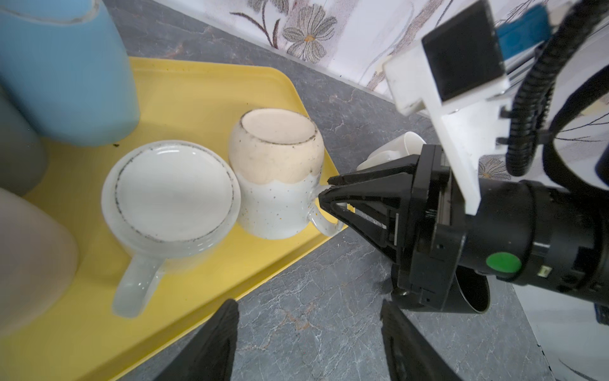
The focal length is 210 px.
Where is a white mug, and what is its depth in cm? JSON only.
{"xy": [276, 142], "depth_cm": 16.3}
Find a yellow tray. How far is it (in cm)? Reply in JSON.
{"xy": [79, 343], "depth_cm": 15.0}
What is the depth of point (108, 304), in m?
0.164
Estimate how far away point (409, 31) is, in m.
0.464
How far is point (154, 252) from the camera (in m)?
0.130
